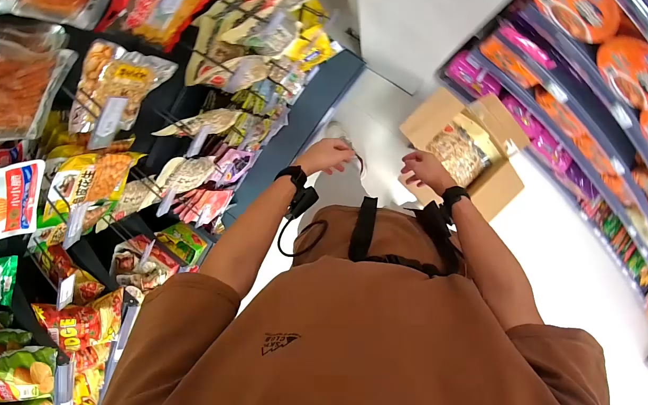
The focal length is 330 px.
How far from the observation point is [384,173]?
1.49 meters

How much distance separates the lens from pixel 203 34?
656mm

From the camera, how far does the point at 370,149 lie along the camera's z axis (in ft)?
4.79

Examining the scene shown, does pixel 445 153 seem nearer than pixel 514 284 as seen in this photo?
No

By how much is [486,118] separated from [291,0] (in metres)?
0.74

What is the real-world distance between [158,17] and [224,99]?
692 millimetres

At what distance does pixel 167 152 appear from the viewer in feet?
3.53

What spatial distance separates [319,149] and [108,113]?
15.26 inches

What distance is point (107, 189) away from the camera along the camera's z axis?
1.941 feet

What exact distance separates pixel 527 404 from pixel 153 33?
2.538ft

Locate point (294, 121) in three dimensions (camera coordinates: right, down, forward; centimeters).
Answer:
(-12.7, -34.4, 135.9)

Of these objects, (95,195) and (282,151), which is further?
(282,151)

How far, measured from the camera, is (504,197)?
1044 millimetres

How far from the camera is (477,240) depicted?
45.3 cm

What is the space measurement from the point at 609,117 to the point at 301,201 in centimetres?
89.8

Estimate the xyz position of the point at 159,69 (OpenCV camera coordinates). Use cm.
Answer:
(-32.1, -26.5, 54.2)

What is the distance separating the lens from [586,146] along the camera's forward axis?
2.766 feet

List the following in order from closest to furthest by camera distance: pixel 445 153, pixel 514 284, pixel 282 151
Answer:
1. pixel 514 284
2. pixel 445 153
3. pixel 282 151

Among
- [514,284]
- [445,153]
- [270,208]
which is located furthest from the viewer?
[445,153]

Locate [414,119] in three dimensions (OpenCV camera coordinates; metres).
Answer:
(0.301, -0.283, 1.052)

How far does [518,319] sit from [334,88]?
4.035 ft

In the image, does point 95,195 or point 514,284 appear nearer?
point 514,284

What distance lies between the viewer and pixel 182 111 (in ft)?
3.27
